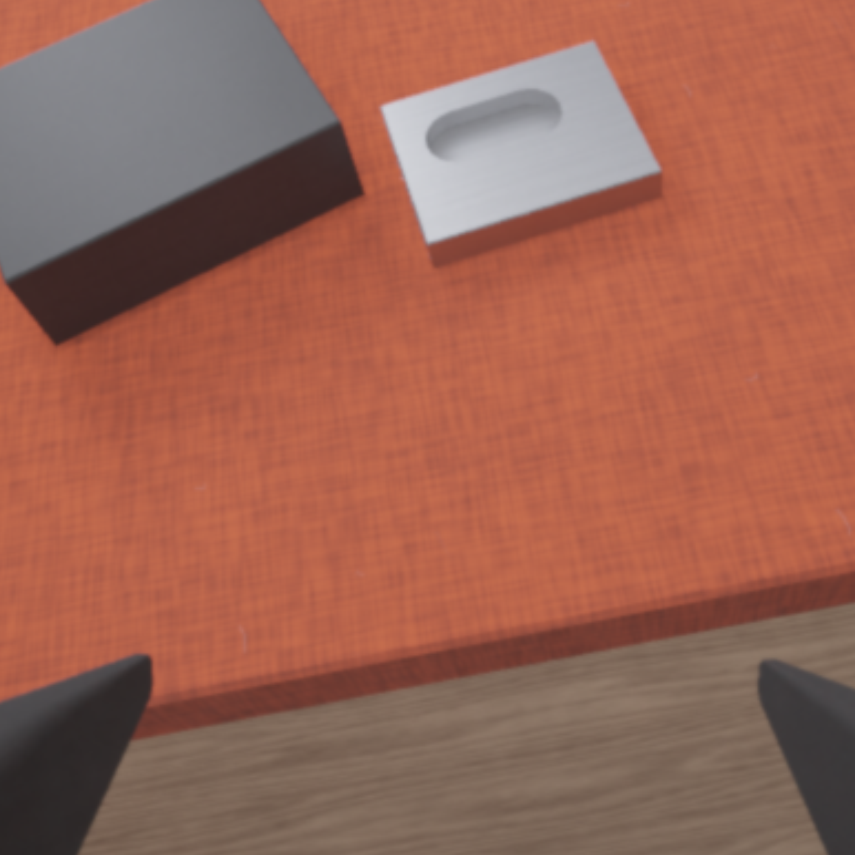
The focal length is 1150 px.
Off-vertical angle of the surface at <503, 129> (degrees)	90
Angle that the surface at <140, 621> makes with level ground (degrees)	0
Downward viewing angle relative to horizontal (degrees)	60
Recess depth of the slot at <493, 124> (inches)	0.3
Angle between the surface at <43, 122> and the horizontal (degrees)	0
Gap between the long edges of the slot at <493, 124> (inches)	1.0
